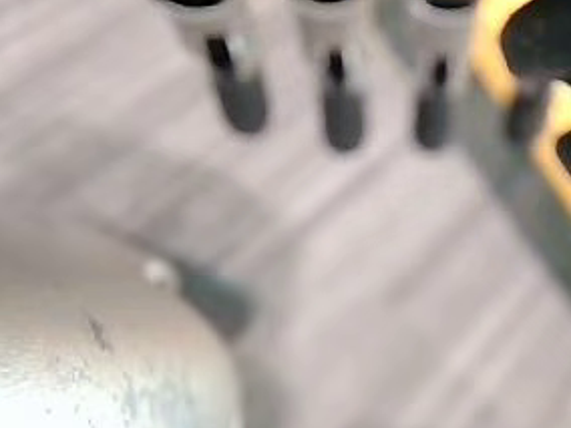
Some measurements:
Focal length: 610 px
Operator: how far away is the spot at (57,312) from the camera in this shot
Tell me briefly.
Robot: From the lens, the spot at (57,312) is about 4.5 inches away.
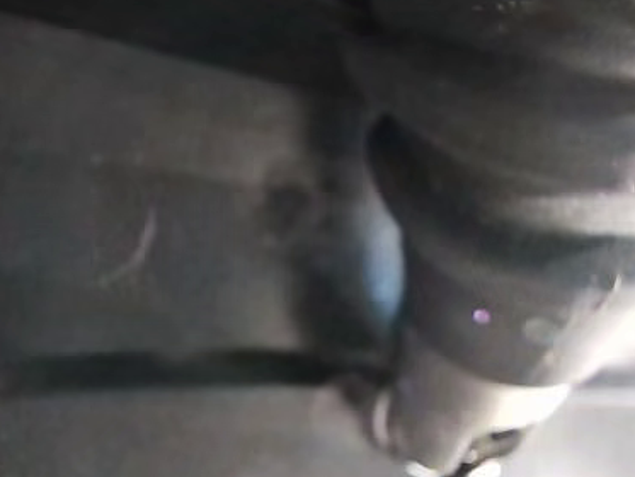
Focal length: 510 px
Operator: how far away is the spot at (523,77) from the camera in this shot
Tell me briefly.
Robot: From the lens, the spot at (523,77) is about 2.9 inches away.
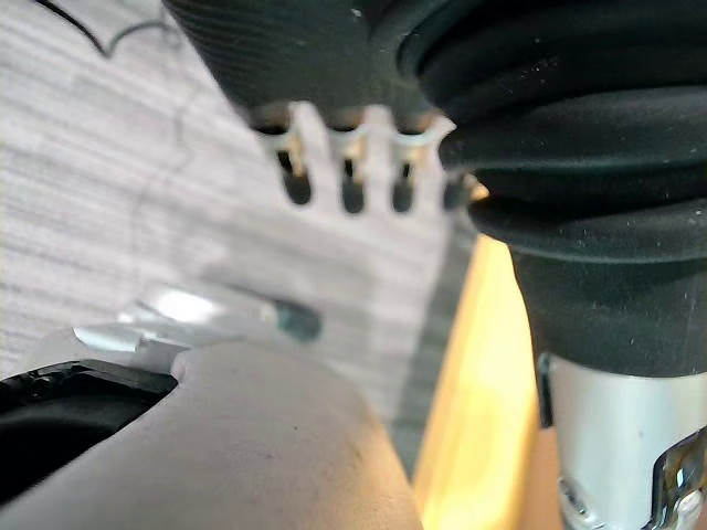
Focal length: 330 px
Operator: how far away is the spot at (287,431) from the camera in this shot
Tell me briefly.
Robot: From the lens, the spot at (287,431) is about 4.6 inches away.
